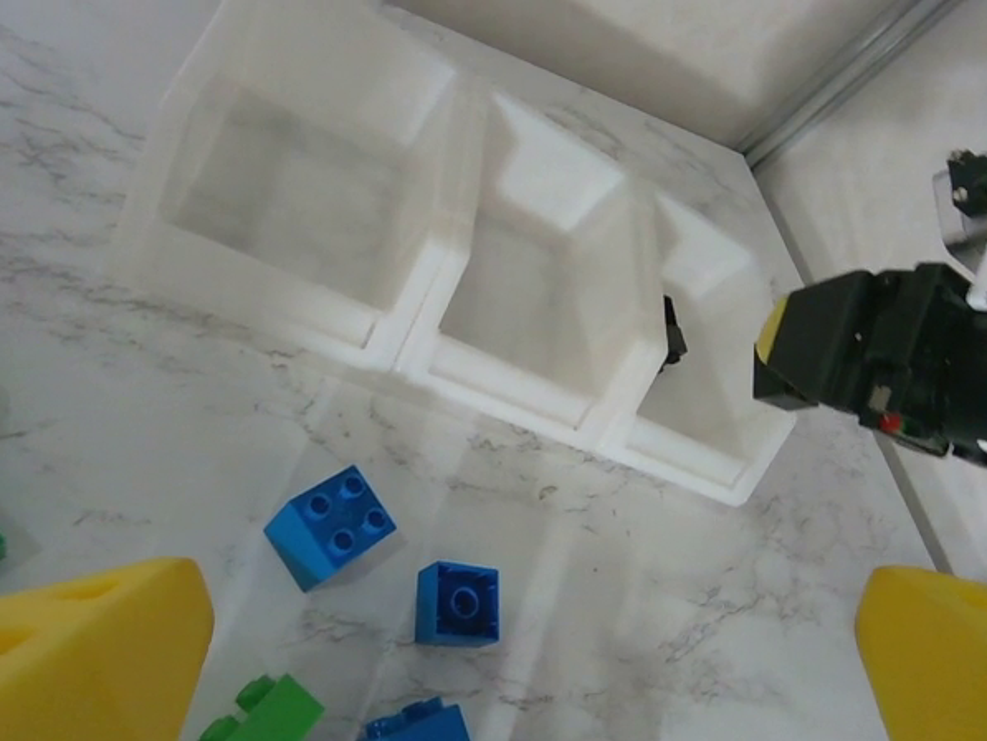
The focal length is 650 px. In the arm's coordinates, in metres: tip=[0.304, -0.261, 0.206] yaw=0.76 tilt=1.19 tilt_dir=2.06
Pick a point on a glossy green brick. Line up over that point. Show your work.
Glossy green brick: at (248, 736)
Spot straight below the gripper: (246, 713)
Gap right in the image ~ 0.003 m
Gap up in the image ~ -0.007 m
Image right, in the arm's axes = (cos(yaw), sin(yaw)) = (cos(0.76), sin(0.76)) = (0.725, 0.689)
Image up, in the arm's axes = (-sin(yaw), cos(yaw)) = (-0.689, 0.725)
Move = gap right * image right + gap up * image up = 0.003 * (0.725, 0.689) + (-0.007) * (-0.689, 0.725) = (0.007, -0.003) m
New position = tip + move = (0.304, -0.261) + (0.007, -0.003) = (0.311, -0.264) m
Length of the move = sqrt(0.007**2 + (-0.003)**2) = 0.008 m
Lined up to begin with (within 0.02 m)? 0.008 < 0.02, so yes
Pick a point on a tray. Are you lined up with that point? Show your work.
Tray: at (414, 331)
Spot straight below the gripper: (246, 713)
Gap right in the image ~ 0.031 m
Gap up in the image ~ 0.161 m
Image right, in the arm's axes = (cos(yaw), sin(yaw)) = (cos(0.76), sin(0.76)) = (0.725, 0.689)
Image up, in the arm's axes = (-sin(yaw), cos(yaw)) = (-0.689, 0.725)
Move = gap right * image right + gap up * image up = 0.031 * (0.725, 0.689) + 0.161 * (-0.689, 0.725) = (-0.088, 0.138) m
New position = tip + move = (0.304, -0.261) + (-0.088, 0.138) = (0.216, -0.123) m
Length of the move = sqrt((-0.088)**2 + 0.138**2) = 0.164 m
Lined up (within 0.02 m)? 0.164 >= 0.02, so no
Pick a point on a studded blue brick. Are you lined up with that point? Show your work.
Studded blue brick: at (331, 525)
Spot straight below the gripper: (246, 713)
Gap right in the image ~ 0.013 m
Gap up in the image ~ 0.065 m
Image right, in the arm's axes = (cos(yaw), sin(yaw)) = (cos(0.76), sin(0.76)) = (0.725, 0.689)
Image up, in the arm's axes = (-sin(yaw), cos(yaw)) = (-0.689, 0.725)
Move = gap right * image right + gap up * image up = 0.013 * (0.725, 0.689) + 0.065 * (-0.689, 0.725) = (-0.035, 0.056) m
New position = tip + move = (0.304, -0.261) + (-0.035, 0.056) = (0.269, -0.205) m
Length of the move = sqrt((-0.035)**2 + 0.056**2) = 0.066 m
Lined up (within 0.02 m)? 0.066 >= 0.02, so no
